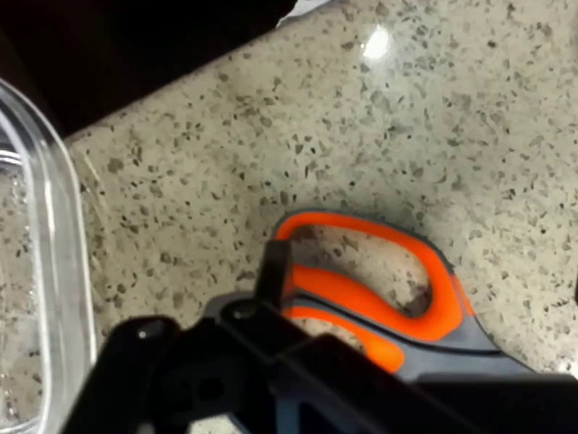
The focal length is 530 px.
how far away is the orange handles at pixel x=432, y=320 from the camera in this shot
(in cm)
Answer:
20.1
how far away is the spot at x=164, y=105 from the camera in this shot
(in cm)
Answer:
20.9
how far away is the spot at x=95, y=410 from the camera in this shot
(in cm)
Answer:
8.9
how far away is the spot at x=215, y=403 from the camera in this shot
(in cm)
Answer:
11.8
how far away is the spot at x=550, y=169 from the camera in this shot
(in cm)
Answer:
21.2
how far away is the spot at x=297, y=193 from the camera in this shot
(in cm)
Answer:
20.7
